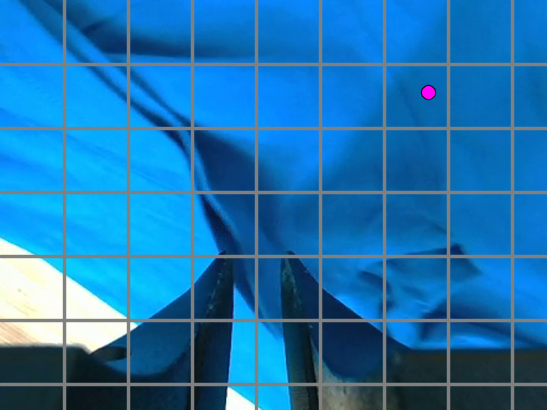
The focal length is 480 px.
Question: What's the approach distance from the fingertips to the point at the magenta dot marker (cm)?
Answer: 2.5 centimetres

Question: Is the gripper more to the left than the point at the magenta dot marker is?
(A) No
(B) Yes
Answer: B

